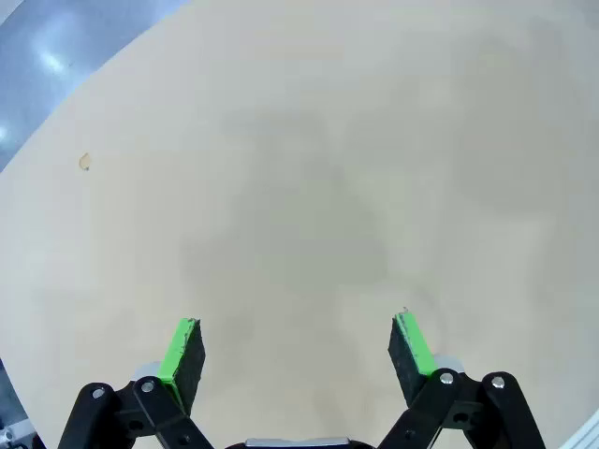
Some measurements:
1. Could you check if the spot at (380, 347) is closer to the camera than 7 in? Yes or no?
No
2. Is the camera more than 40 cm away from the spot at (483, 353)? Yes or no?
No
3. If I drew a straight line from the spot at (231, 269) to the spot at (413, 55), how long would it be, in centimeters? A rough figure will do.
Just about 24 cm.
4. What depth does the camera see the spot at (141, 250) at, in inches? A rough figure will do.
Approximately 11 in.
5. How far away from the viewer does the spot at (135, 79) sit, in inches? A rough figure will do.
The spot at (135, 79) sits about 12 in away.
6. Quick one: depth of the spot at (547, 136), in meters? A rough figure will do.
Roughly 0.24 m.
